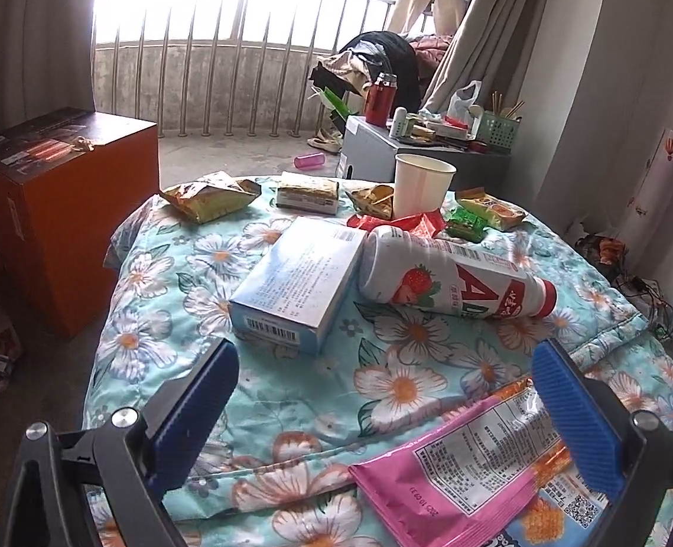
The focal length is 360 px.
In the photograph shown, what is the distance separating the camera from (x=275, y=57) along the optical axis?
6.143 feet

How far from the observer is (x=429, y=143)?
1.10 metres

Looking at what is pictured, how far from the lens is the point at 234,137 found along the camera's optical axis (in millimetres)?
2068

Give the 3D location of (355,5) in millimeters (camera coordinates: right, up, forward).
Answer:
(67, 1633, 1786)

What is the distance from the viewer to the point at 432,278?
28.0 cm

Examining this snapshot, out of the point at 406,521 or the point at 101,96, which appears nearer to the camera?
the point at 406,521

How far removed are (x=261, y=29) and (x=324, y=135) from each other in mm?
800

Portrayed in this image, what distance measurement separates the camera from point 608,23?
0.84 m

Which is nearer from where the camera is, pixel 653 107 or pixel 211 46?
pixel 653 107

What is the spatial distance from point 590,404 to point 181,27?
88.20 inches

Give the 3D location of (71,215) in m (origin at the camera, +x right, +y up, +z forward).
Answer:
(-0.595, 0.111, 0.640)

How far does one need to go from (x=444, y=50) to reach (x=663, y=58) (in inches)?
45.05

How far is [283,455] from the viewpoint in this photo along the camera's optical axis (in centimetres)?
19.5

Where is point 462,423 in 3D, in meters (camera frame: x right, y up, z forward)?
(0.080, -0.100, 0.213)

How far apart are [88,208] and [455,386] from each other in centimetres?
82.7

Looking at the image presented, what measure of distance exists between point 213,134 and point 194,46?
57.0 cm

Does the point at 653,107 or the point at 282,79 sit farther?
the point at 282,79

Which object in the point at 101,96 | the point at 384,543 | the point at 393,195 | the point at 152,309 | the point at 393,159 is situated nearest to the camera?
the point at 384,543

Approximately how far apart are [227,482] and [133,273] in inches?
7.97

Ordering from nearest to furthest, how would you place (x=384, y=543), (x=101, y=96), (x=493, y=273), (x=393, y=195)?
(x=384, y=543)
(x=493, y=273)
(x=393, y=195)
(x=101, y=96)

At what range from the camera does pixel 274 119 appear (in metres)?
2.14

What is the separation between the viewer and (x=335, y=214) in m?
0.43

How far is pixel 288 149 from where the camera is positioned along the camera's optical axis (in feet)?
6.63
